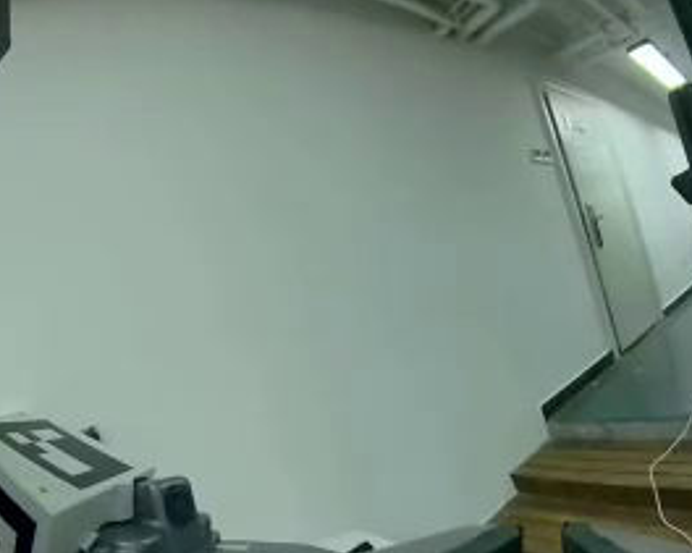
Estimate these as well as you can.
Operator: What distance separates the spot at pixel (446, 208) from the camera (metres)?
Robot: 1.801 m
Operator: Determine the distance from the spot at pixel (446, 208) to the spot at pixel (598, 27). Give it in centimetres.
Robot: 196.5 cm
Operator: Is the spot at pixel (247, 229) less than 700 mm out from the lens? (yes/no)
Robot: No
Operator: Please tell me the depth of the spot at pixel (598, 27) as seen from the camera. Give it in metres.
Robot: 2.226 m
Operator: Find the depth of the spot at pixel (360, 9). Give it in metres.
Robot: 1.865 m
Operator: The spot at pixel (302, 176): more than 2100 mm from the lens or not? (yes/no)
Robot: No
